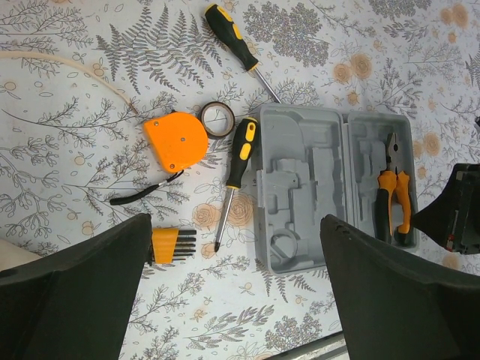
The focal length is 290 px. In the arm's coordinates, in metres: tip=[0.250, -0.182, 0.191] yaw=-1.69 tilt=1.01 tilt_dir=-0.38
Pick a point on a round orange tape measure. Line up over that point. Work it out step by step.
Round orange tape measure: at (177, 135)
Spot straight below the gripper: (173, 214)
Offset right in the image ≈ -0.002 m
Offset up in the image ≈ 0.081 m
Image right, in the arm's axes = (cos(yaw), sin(yaw)) = (cos(-1.69), sin(-1.69)) = (-0.119, -0.993)
Image up, in the arm's axes = (-sin(yaw), cos(yaw)) = (0.993, -0.119)
Move = offset right · image right + offset up · image up = -0.002 · (-0.119, -0.993) + 0.081 · (0.993, -0.119) = (0.081, -0.008) m
New position = tip + move = (0.250, -0.182) + (0.081, -0.008) = (0.331, -0.190) m
Distance to move = √(0.081² + (-0.008)²) = 0.081 m
Lined up before moving (within 0.02 m)? 0.081 ≥ 0.02, so no
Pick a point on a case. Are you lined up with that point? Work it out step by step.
Case: at (319, 159)
Spot straight below the gripper: (173, 214)
Offset right in the image ≈ 0.177 m
Offset up in the image ≈ 0.069 m
Image right, in the arm's axes = (cos(yaw), sin(yaw)) = (cos(-1.69), sin(-1.69)) = (-0.119, -0.993)
Image up, in the arm's axes = (-sin(yaw), cos(yaw)) = (0.993, -0.119)
Move = offset right · image right + offset up · image up = 0.177 · (-0.119, -0.993) + 0.069 · (0.993, -0.119) = (0.047, -0.184) m
New position = tip + move = (0.250, -0.182) + (0.047, -0.184) = (0.297, -0.366) m
Distance to move = √(0.047² + (-0.184)²) = 0.190 m
Lined up (within 0.02 m)? 0.190 ≥ 0.02, so no
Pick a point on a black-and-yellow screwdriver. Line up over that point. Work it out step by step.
Black-and-yellow screwdriver: at (220, 22)
Spot straight below the gripper: (173, 214)
Offset right in the image ≈ 0.043 m
Offset up in the image ≈ 0.216 m
Image right, in the arm's axes = (cos(yaw), sin(yaw)) = (cos(-1.69), sin(-1.69)) = (-0.119, -0.993)
Image up, in the arm's axes = (-sin(yaw), cos(yaw)) = (0.993, -0.119)
Move = offset right · image right + offset up · image up = 0.043 · (-0.119, -0.993) + 0.216 · (0.993, -0.119) = (0.209, -0.068) m
New position = tip + move = (0.250, -0.182) + (0.209, -0.068) = (0.459, -0.250) m
Distance to move = √(0.209² + (-0.068)²) = 0.220 m
Lined up before moving (within 0.02 m)? 0.220 ≥ 0.02, so no
